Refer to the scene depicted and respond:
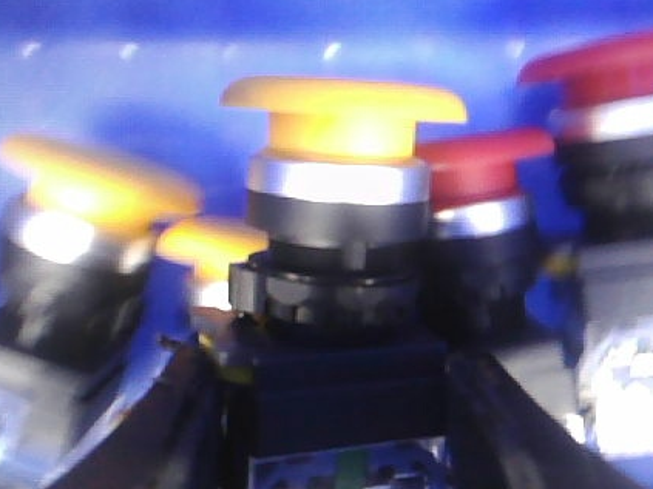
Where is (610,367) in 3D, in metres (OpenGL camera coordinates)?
(0.053, -0.023, -0.143)

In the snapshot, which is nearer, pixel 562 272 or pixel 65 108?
pixel 562 272

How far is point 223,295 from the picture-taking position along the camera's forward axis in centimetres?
14.2

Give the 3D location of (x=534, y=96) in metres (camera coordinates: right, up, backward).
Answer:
(0.046, 0.033, -0.167)

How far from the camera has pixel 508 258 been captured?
13.7 centimetres

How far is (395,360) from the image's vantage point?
11.0 cm

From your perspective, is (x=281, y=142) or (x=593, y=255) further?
(x=593, y=255)

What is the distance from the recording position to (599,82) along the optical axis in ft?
0.454

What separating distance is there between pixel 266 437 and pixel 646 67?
0.319ft

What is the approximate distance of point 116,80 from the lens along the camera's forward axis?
16.8cm

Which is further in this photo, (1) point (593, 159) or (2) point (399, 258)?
(1) point (593, 159)

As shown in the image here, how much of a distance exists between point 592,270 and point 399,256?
0.153ft

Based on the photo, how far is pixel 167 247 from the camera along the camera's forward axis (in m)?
0.141

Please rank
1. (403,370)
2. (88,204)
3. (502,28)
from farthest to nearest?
1. (502,28)
2. (88,204)
3. (403,370)

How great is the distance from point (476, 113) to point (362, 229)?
71mm

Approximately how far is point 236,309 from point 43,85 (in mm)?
81

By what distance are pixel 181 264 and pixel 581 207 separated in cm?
8.2

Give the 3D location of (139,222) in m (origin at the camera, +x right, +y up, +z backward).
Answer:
(-0.034, 0.004, -0.139)

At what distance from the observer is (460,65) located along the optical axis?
16.7 cm

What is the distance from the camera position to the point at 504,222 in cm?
13.6

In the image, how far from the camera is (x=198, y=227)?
5.54 inches

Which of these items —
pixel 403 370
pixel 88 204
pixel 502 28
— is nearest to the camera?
pixel 403 370
